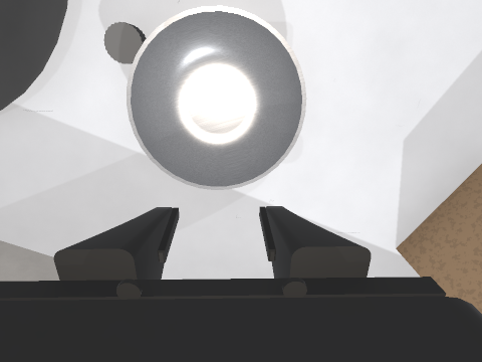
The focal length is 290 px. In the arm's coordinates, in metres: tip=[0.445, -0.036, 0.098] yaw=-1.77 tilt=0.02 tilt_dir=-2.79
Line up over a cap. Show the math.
Cap: at (124, 41)
Going straight down, the gripper lands at: (222, 124)
Offset right in the image ≈ -0.069 m
Offset up in the image ≈ 0.064 m
Image right, in the arm's axes = (cos(yaw), sin(yaw)) = (cos(-1.77), sin(-1.77)) = (-0.198, -0.980)
Image up, in the arm's axes = (-sin(yaw), cos(yaw)) = (0.980, -0.198)
Move = offset right × image right + offset up × image up = -0.069 × (-0.198, -0.980) + 0.064 × (0.980, -0.198) = (0.076, 0.055) m
Target = tip + move = (0.445, -0.036) + (0.076, 0.055) = (0.521, 0.019) m
Distance to move = √(0.076² + 0.055²) = 0.094 m
Lined up before moving (within 0.02 m)? 0.094 ≥ 0.02, so no
